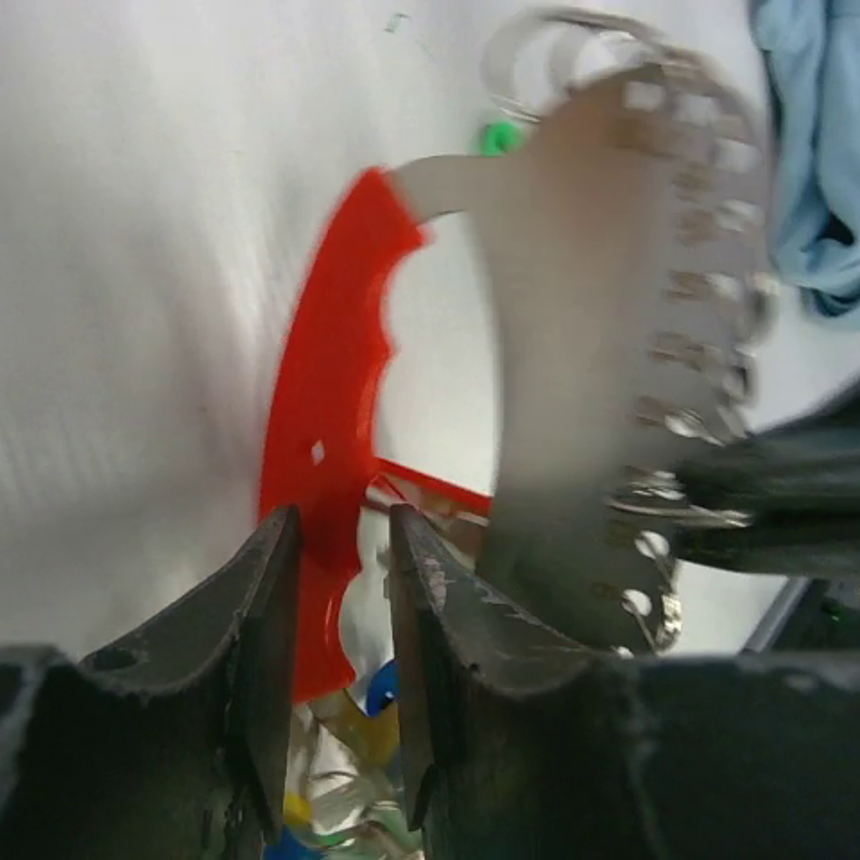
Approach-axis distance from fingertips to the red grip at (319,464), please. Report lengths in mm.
7mm
